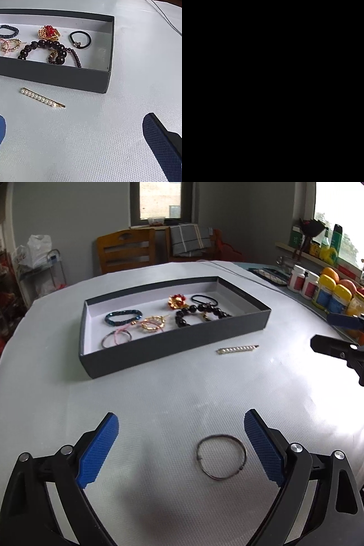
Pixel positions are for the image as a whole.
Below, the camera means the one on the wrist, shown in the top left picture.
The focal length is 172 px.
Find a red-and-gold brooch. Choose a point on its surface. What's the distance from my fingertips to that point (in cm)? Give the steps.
Where the fingertips would meet: at (73, 116), depth ≈ 12.9 cm
Red-and-gold brooch: at (49, 32), depth ≈ 32.0 cm
Forward = object depth - fingertip depth = 32.0 - 12.9 = 19.1 cm
Right of the fingertips ≈ -4.6 cm
Down from the fingertips ≈ -10.7 cm
Straight-line distance = √(forward² + right² + down²) = √(19.1² + (-4.6)² + (-10.7)²) = 22.4 cm
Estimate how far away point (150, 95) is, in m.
0.226
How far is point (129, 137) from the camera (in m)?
0.181
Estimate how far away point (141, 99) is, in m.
0.222
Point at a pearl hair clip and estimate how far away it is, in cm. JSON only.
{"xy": [42, 97], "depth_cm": 22.2}
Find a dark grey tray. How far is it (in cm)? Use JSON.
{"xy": [30, 69], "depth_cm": 22.9}
